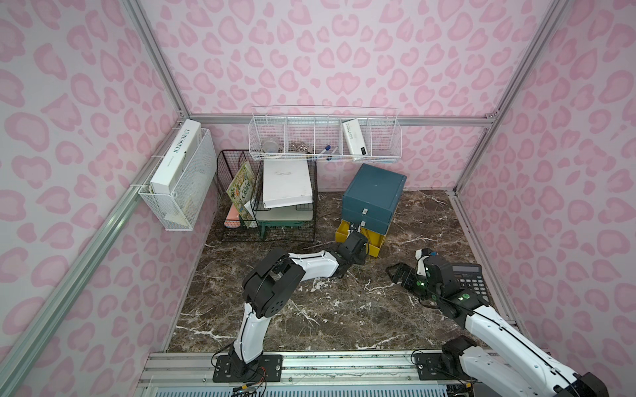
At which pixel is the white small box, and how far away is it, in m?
(356, 144), 0.939 m
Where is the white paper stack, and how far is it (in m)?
(289, 184), 0.911 m
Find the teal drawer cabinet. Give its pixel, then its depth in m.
(376, 192), 0.915 m
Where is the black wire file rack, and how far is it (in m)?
(262, 200), 0.864 m
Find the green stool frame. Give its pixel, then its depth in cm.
(262, 224), 97.7 cm
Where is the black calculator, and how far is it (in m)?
(472, 275), 0.913 m
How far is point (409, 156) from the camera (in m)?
1.124
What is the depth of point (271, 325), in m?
0.833
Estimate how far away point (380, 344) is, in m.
0.794
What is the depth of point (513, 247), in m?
0.923
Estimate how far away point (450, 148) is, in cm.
109.2
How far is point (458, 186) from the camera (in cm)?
123.3
